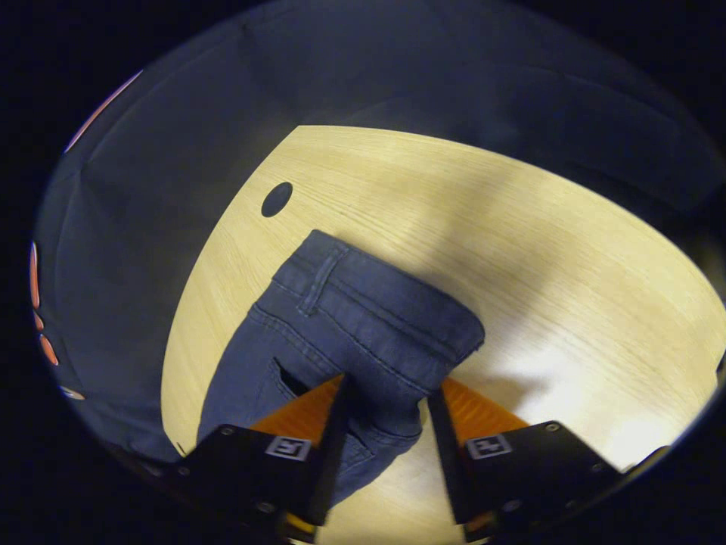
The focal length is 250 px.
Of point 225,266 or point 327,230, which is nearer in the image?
point 327,230

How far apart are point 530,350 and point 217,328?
323 millimetres

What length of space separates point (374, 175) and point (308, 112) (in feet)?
0.96

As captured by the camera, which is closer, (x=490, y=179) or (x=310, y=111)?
(x=490, y=179)

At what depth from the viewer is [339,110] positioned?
381mm

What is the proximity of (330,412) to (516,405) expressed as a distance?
0.11m

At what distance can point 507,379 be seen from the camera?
11.4 cm

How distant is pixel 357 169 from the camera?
0.24m

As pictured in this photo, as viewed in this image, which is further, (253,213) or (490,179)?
(253,213)

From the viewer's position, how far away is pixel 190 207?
306 millimetres

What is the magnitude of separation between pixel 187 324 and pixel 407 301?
0.37 metres

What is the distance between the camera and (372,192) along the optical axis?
0.701 feet

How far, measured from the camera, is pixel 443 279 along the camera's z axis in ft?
0.51

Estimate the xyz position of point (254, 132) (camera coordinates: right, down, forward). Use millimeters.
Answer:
(-185, -260, 311)

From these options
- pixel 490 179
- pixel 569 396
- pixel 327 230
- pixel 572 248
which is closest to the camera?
pixel 569 396

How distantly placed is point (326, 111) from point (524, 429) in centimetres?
54.5

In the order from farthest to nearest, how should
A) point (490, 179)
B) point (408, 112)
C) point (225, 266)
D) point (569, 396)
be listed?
point (408, 112)
point (225, 266)
point (490, 179)
point (569, 396)

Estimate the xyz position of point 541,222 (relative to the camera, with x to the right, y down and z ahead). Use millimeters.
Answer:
(125, -42, 135)

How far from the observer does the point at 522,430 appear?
56 millimetres

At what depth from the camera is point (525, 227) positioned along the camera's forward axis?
14.0cm

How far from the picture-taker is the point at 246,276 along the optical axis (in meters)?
0.26

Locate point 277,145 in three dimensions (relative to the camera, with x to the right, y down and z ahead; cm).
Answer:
(-15.9, -25.9, 36.8)

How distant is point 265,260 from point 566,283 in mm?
272
